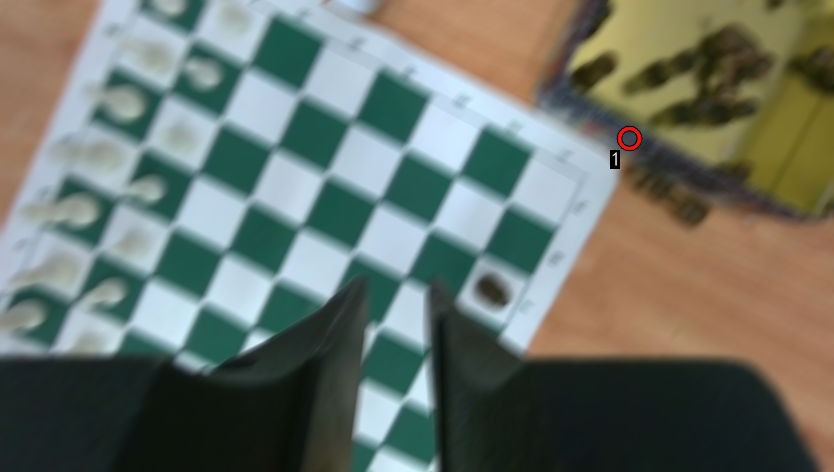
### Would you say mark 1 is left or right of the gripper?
From what I can see, right.

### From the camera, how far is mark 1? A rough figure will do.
Mark 1 sits about 0.23 m away.

